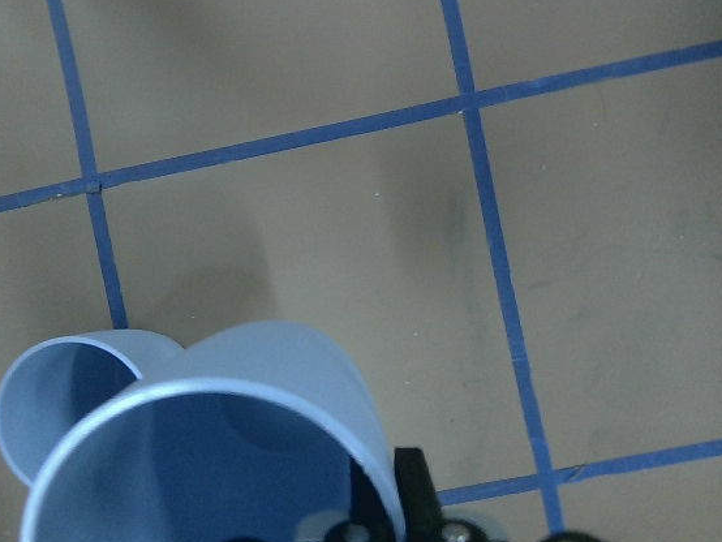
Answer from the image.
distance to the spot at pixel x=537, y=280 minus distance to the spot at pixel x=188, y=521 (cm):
20
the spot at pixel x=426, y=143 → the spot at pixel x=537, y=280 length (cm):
11
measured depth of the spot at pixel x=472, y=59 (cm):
37
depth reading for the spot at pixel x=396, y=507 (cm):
12
